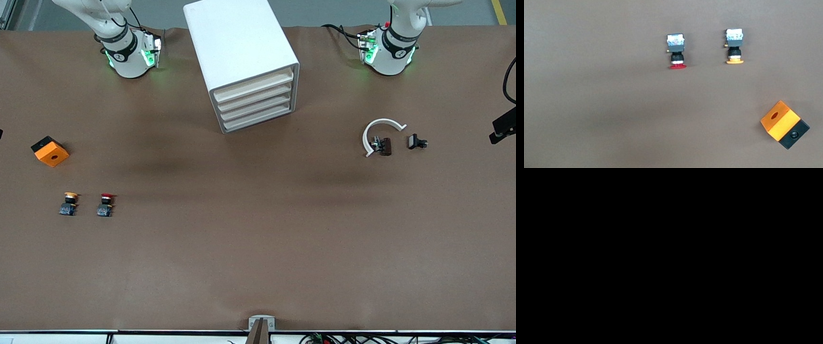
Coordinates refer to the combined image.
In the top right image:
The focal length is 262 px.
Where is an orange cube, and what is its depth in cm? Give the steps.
Location: (784, 123)
Edges: (769, 110), (798, 139)
Size in pixels = sqrt((798 - 769)^2 + (139 - 110)^2) = 41 px
True size ≈ 9.3 cm
Depth = focal length * true size / size in pixels = 262 * 9.3 / 41 = 59.4 cm
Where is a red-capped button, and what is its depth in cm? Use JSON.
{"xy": [677, 50], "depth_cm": 57.6}
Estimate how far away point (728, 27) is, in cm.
59.1
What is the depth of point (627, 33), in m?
0.588
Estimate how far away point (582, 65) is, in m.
0.600
